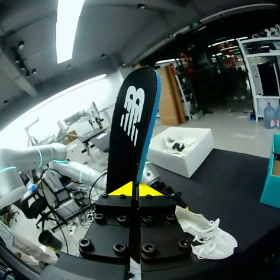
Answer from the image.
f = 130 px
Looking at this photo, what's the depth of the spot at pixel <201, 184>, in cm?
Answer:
54
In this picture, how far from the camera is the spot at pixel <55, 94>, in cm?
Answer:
361
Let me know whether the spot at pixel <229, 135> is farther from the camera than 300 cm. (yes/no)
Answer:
No
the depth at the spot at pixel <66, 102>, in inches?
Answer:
154
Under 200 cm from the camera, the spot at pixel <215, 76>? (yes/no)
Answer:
No
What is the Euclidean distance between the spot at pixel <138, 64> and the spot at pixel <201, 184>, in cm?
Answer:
504
